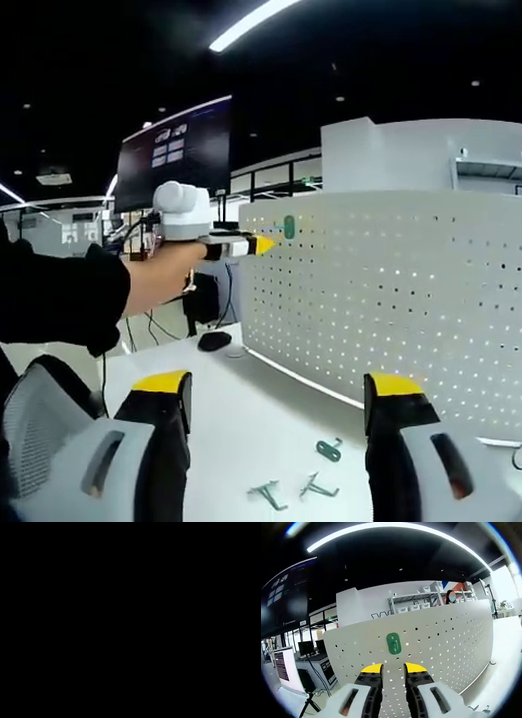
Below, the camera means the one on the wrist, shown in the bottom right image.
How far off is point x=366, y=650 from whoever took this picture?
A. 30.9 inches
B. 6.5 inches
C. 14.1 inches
B. 6.5 inches

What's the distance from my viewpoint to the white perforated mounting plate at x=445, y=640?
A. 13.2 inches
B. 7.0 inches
B. 7.0 inches

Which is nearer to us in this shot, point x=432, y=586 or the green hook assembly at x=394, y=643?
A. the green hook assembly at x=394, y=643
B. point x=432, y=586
A. the green hook assembly at x=394, y=643

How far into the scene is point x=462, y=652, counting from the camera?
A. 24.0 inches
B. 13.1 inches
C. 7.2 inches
C. 7.2 inches

